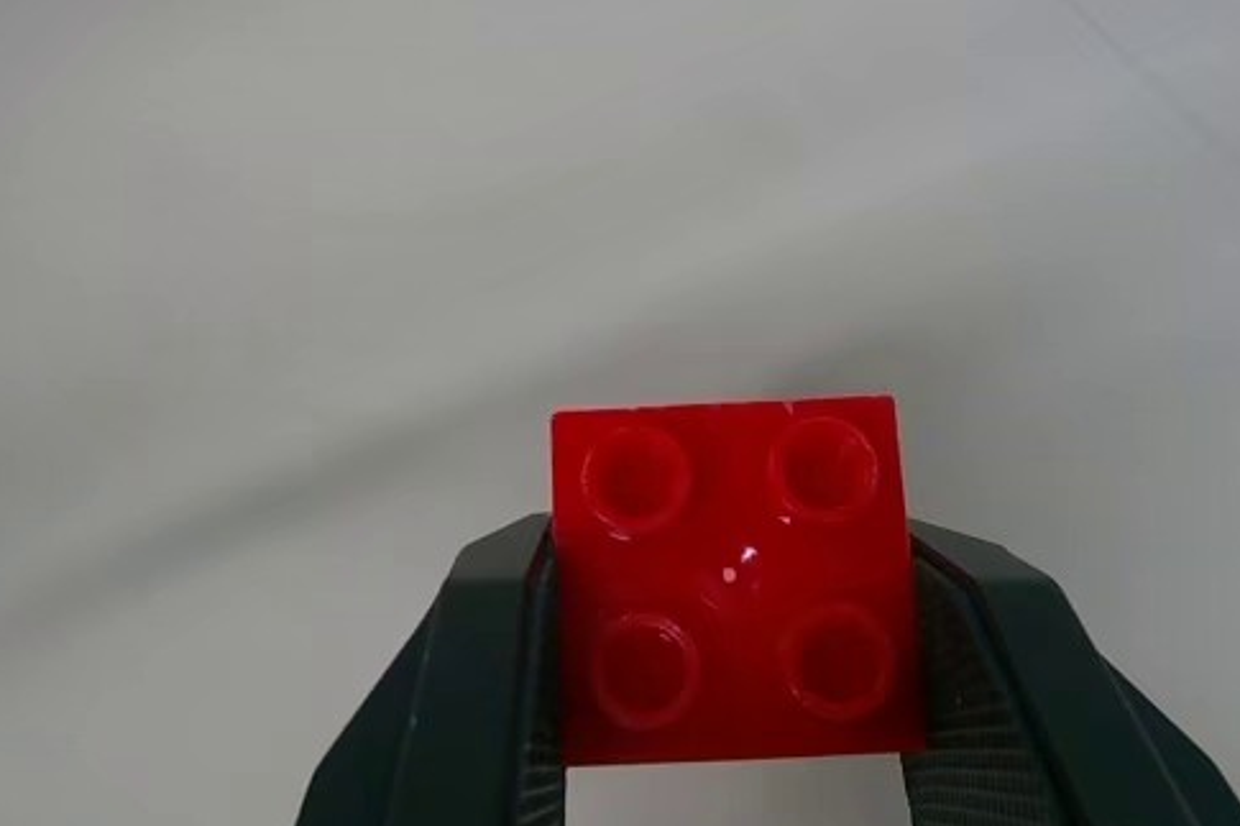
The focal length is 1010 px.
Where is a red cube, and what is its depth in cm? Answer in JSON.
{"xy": [737, 579], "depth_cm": 8.2}
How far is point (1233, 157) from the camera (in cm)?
18.1
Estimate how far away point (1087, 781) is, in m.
0.06
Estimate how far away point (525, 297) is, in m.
0.16
